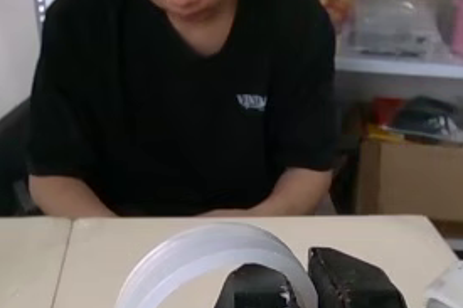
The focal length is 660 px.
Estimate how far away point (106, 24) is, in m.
0.925
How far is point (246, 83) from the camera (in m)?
0.986
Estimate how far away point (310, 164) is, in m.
1.079
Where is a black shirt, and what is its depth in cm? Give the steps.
Pixel: (169, 130)
Edge pixels: (34, 88), (332, 82)
Size in the image = √((332 - 34)² + (88 - 82)²) = 298 px
Real size ≈ 45.0 cm
Distance from the camera = focal length · real size / size in the image = 660 · 45.0 / 298 = 99.7 cm
